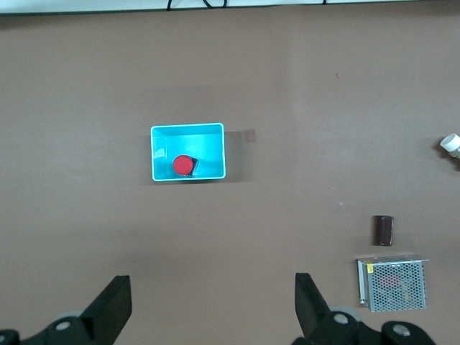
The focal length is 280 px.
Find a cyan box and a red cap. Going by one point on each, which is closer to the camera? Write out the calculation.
Cyan box: pixel (195, 140), depth ≈ 61.2 cm
Red cap: pixel (182, 165), depth ≈ 53.0 cm
Comparison: 53.0 < 61.2
Closer: red cap
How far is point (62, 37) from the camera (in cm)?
62.3
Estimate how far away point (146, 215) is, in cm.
61.4
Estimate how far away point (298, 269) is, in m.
0.599
